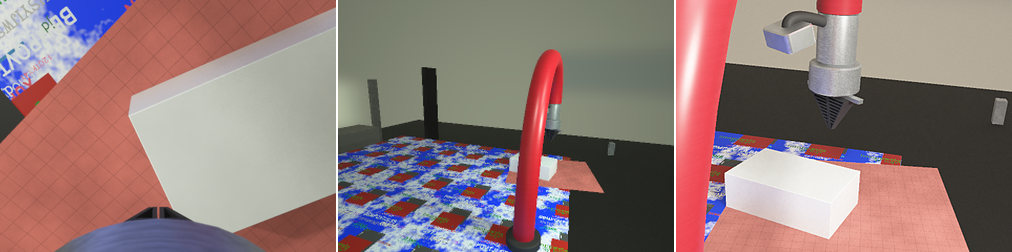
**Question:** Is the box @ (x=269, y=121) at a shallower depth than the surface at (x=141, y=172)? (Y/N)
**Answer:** Y.

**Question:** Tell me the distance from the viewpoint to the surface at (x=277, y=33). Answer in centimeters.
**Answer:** The depth is 28.1 cm.

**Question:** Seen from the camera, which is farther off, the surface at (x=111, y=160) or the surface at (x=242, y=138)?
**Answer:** The farther one is the surface at (x=111, y=160).

